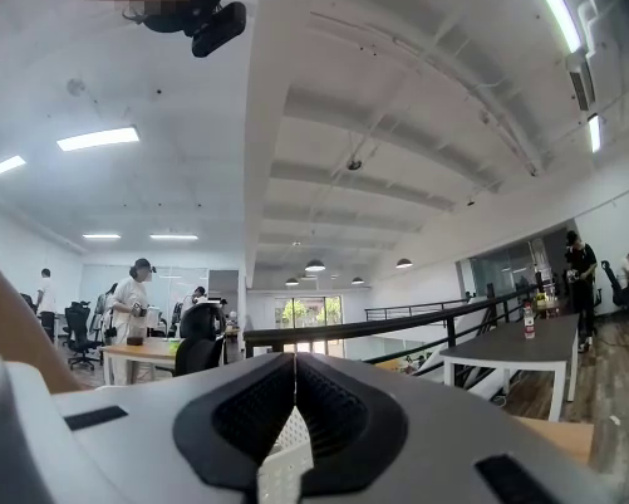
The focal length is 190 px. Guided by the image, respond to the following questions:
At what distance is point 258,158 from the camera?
126.9 cm

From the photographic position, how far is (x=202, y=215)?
461.4 centimetres

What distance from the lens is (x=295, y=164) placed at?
138.24 inches

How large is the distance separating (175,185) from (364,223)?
5.249 meters

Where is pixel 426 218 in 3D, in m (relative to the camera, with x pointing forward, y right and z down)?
(6.008, 3.802, -1.159)

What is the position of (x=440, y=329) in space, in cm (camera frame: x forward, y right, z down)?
(607.2, 466.7, 279.6)

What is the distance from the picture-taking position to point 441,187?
441.6cm

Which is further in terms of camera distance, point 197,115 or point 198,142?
point 198,142

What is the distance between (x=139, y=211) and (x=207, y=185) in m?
2.489

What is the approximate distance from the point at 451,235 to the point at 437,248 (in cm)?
62.7

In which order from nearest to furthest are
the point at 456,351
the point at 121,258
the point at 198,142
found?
1. the point at 456,351
2. the point at 198,142
3. the point at 121,258

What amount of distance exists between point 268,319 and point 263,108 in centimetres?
648.6

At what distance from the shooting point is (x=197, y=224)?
16.314ft

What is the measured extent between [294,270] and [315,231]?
1.817 meters

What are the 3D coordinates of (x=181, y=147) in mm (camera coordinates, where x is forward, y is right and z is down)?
(2559, -2227, -1822)

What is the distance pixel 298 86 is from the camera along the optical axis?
1983 millimetres

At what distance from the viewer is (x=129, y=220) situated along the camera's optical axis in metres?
4.054

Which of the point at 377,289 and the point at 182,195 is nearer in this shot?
the point at 182,195

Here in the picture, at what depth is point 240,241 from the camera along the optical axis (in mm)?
5474

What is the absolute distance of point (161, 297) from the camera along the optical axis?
431.8 cm

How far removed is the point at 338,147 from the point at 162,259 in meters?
5.456

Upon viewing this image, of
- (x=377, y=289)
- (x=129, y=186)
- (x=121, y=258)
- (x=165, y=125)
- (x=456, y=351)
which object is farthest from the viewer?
(x=377, y=289)

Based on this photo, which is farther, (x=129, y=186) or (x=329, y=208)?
(x=329, y=208)
